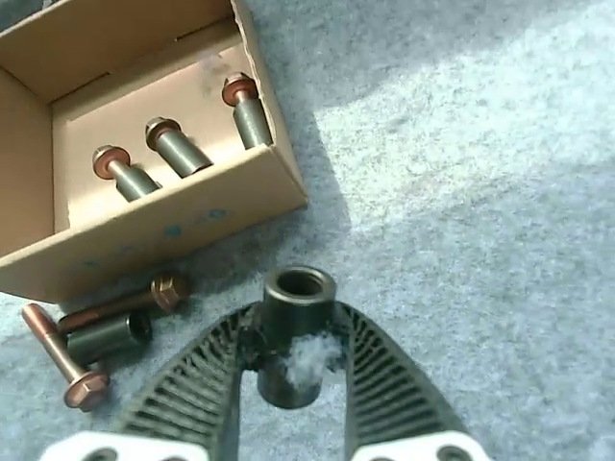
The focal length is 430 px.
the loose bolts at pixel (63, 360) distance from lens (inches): 8.3
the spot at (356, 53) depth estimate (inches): 9.4
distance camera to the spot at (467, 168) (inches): 7.8
